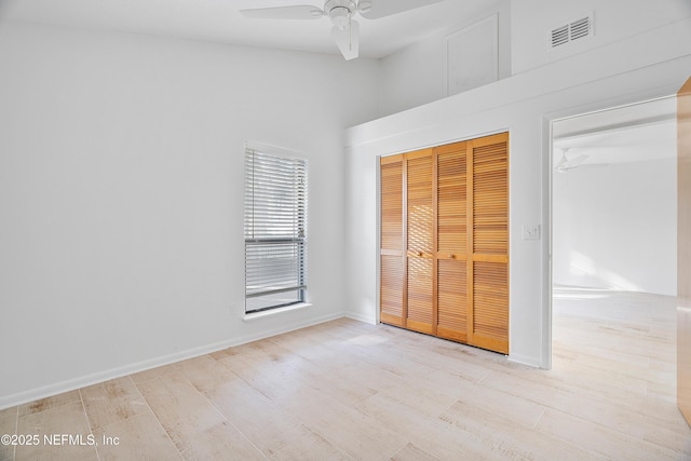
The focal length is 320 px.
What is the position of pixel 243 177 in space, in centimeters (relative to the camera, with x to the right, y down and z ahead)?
(-108, -56, 344)

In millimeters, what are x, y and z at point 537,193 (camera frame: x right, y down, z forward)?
(1651, -316, 2797)

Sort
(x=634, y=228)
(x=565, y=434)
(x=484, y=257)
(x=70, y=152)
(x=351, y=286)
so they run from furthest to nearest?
(x=634, y=228) → (x=351, y=286) → (x=484, y=257) → (x=70, y=152) → (x=565, y=434)

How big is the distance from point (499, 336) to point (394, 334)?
1.13 metres

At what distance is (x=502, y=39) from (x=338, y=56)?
1944 mm

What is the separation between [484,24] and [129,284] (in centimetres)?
446

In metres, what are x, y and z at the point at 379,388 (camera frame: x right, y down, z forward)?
(0.26, 1.22, 2.51)

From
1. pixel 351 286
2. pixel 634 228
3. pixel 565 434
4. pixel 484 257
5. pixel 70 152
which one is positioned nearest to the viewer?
pixel 565 434

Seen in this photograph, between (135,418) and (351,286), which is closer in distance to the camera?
(135,418)

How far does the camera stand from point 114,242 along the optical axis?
8.82 feet

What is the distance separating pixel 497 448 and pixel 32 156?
11.9 feet

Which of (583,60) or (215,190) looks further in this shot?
(215,190)

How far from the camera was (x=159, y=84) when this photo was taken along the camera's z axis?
290 cm

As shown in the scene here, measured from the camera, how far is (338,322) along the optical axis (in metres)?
4.19

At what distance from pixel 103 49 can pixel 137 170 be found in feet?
3.19

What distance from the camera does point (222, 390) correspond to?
250 centimetres

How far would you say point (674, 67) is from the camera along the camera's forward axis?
7.16ft

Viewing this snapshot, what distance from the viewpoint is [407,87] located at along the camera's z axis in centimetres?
442

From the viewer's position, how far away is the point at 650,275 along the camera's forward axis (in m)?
5.93

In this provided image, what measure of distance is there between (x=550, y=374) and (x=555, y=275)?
5444 mm

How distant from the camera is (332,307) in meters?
4.31

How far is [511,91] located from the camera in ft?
9.66

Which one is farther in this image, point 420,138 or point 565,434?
point 420,138
